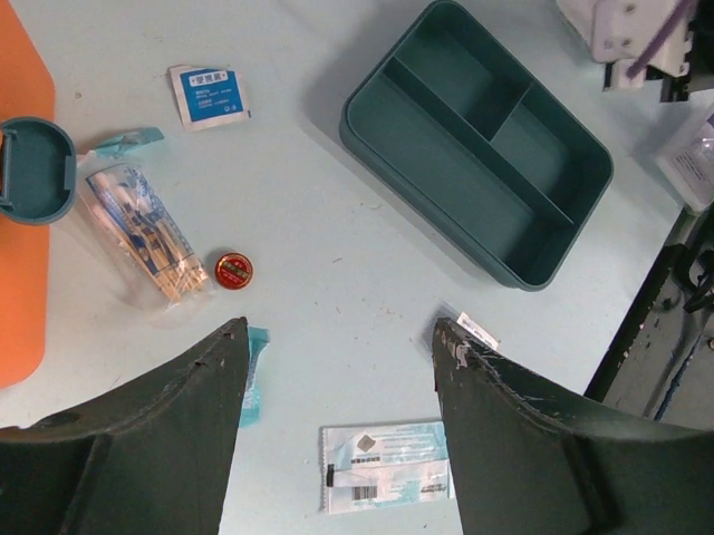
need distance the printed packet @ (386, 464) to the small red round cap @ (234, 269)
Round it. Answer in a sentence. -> The distance separating the printed packet @ (386, 464) and the small red round cap @ (234, 269) is roughly 18 centimeters.
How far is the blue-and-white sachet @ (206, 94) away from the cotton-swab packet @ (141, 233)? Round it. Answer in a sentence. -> In the real scene, the blue-and-white sachet @ (206, 94) and the cotton-swab packet @ (141, 233) are separated by 11 centimeters, point to point.
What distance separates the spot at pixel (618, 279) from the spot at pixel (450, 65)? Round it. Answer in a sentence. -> The Euclidean distance from the spot at pixel (618, 279) to the spot at pixel (450, 65) measures 25 centimeters.
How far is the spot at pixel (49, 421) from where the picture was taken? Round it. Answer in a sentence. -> The estimated depth of the spot at pixel (49, 421) from the camera is 7 centimeters.
